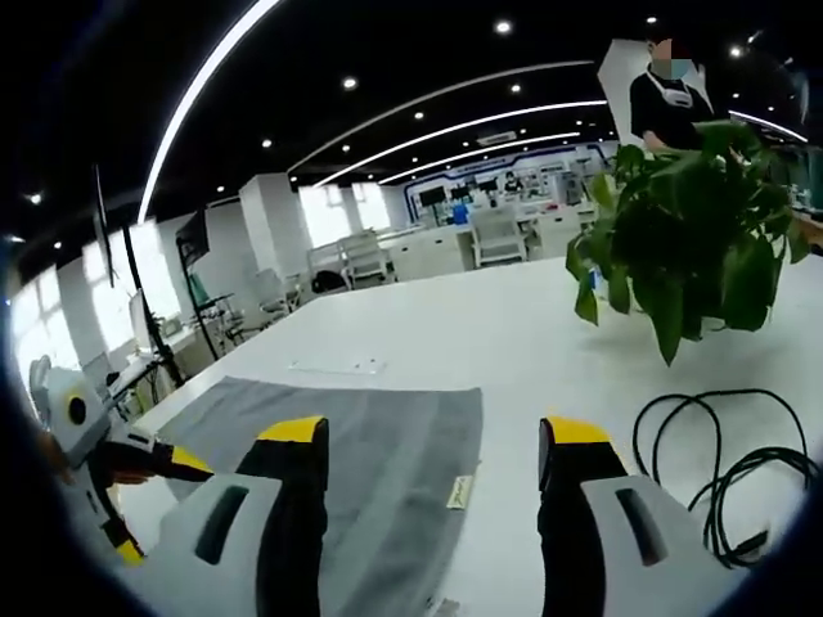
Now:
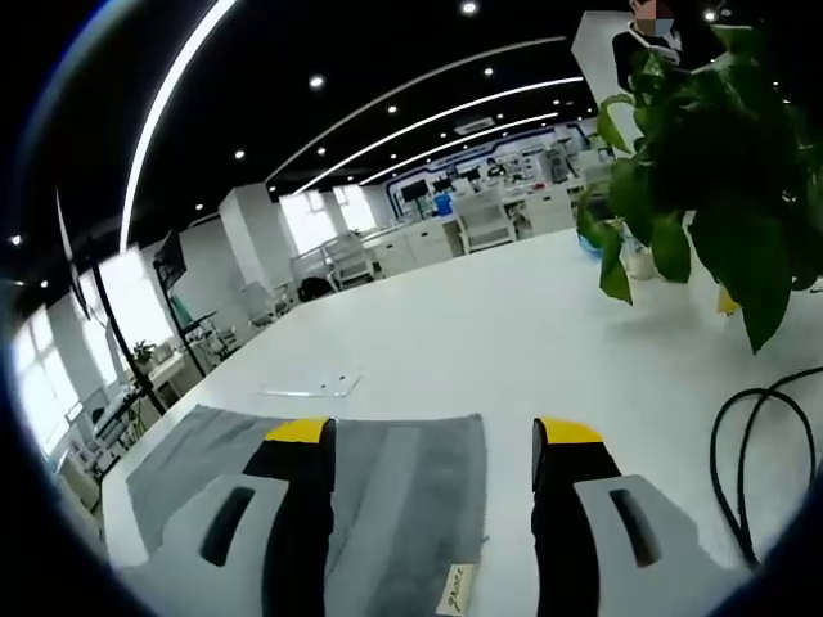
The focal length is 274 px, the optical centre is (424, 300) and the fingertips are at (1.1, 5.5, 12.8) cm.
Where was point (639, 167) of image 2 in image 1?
[608, 233]
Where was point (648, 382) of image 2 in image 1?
[597, 381]
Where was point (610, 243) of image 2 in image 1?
[585, 279]
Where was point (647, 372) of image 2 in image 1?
[598, 374]
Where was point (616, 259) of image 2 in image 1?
[589, 291]
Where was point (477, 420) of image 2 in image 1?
[478, 392]
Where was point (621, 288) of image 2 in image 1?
[591, 313]
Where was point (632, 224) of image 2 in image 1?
[600, 269]
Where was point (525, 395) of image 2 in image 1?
[512, 381]
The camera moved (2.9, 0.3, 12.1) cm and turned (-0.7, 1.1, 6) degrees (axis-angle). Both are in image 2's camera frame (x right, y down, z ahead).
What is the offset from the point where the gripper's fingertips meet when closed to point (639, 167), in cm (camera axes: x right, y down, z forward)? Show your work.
Same point in image 1: (608, 233)
Lens distortion: too large to triangulate
Depth by eye ≈ 16.1 cm
Right of the camera ≈ 18.7 cm
Down from the camera ≈ -11.6 cm
Offset = (right, down, depth) - fingertips = (18.7, -11.6, 16.1) - (1.1, 5.5, 12.8) = (17.6, -17.1, 3.3) cm
Between the fingers? no
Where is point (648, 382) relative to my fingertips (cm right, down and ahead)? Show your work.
Same point in image 1: (597, 381)
Lens distortion: too large to triangulate
Depth by eye ≈ 17.5 cm
Right of the camera ≈ 20.1 cm
Down from the camera ≈ 7.4 cm
Offset = (right, down, depth) - fingertips = (20.1, 7.4, 17.5) - (1.1, 5.5, 12.8) = (19.0, 1.9, 4.7) cm
Between the fingers? no
